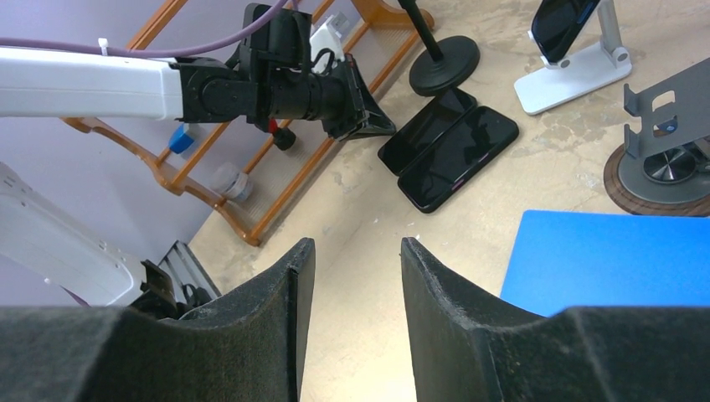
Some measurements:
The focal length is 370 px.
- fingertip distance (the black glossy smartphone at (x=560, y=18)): 14 in.
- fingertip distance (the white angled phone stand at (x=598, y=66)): 16 in.
